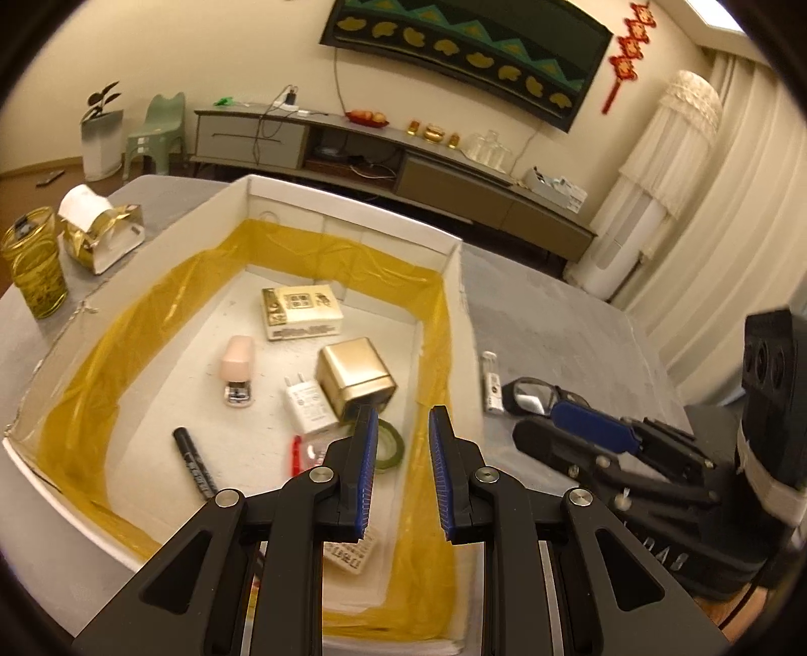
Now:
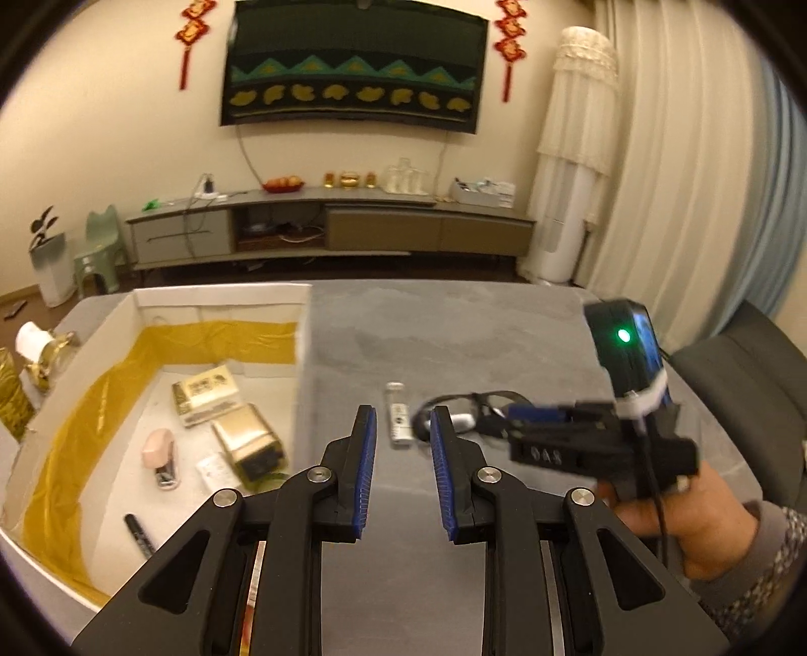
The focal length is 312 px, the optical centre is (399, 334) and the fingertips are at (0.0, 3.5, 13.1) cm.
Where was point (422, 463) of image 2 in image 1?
[506, 436]
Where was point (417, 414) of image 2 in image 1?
[508, 388]
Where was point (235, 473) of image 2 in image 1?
[333, 408]
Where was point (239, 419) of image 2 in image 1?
[356, 351]
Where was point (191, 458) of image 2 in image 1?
[273, 377]
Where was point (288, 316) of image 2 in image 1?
[424, 261]
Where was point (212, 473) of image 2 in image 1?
[304, 401]
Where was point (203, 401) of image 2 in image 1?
[301, 318]
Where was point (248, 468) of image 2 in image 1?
[352, 408]
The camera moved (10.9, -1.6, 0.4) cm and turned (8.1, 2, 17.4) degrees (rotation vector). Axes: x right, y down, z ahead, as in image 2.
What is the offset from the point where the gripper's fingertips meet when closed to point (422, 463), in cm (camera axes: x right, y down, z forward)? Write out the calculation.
Same point in image 1: (506, 436)
Lens distortion: too large to triangulate
Estimated depth ≈ 27.7 cm
Right of the camera ≈ 2.1 cm
Down from the camera ≈ 12.2 cm
Offset = (right, down, depth) - fingertips = (2.1, 12.2, 27.7) - (0.0, 3.5, 13.1) = (2.1, 8.7, 14.6) cm
Would the fingertips close on that exact spot? no
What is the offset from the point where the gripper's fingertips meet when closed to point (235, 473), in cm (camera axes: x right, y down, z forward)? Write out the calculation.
Same point in image 1: (333, 408)
Lens distortion: too large to triangulate
Estimated depth ≈ 22.0 cm
Right of the camera ≈ -13.9 cm
Down from the camera ≈ 11.8 cm
Offset = (right, down, depth) - fingertips = (-13.9, 11.8, 22.0) - (0.0, 3.5, 13.1) = (-13.9, 8.3, 8.9) cm
Would the fingertips close on that exact spot? no
